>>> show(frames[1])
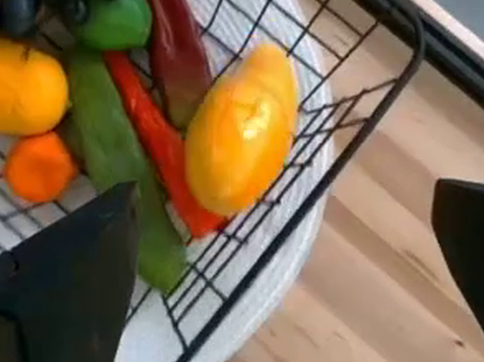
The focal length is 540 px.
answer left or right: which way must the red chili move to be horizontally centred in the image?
right
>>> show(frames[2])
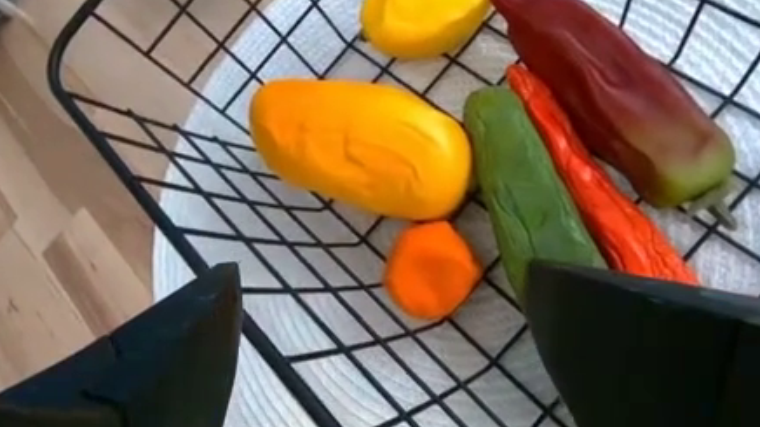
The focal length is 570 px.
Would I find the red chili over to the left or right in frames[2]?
right
